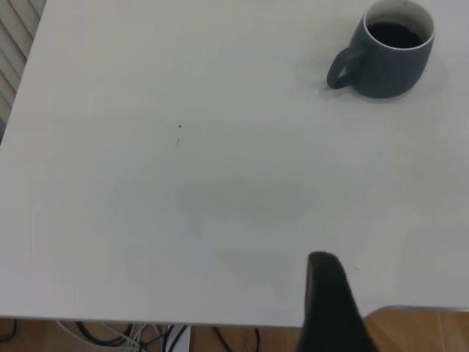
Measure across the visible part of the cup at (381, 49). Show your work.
True span ≈ 9.6 cm
Edge pixels: (355, 33), (420, 75)
Span in pixels = √((420 - 355)² + (75 - 33)²) = 77 px
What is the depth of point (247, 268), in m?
0.480
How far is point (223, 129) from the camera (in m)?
0.556
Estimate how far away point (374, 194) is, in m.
0.512
